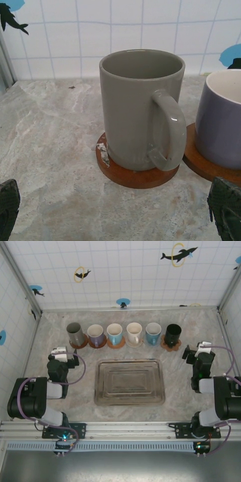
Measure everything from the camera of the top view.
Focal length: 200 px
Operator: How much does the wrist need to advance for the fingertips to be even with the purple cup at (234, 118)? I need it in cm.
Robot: I'd say 9 centimetres.
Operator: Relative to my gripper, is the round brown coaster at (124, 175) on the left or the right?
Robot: Right, no doubt.
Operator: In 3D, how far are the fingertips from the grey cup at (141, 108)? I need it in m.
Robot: I'd put it at 0.09 metres.
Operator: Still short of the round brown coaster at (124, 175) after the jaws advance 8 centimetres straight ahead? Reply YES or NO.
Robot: YES.
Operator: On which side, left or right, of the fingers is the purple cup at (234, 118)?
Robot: I'd say right.
